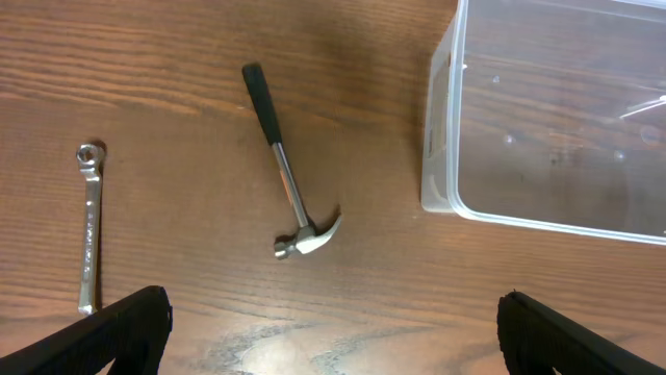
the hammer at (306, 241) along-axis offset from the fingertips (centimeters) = 17.5
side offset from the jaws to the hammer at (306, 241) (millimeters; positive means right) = -25
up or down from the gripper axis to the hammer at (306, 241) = down
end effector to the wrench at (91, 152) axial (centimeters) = 21.2
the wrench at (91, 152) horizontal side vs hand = left
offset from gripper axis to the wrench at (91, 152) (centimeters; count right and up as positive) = (-21.9, -3.2)
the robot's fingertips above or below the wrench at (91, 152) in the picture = below
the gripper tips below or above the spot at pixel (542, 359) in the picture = above
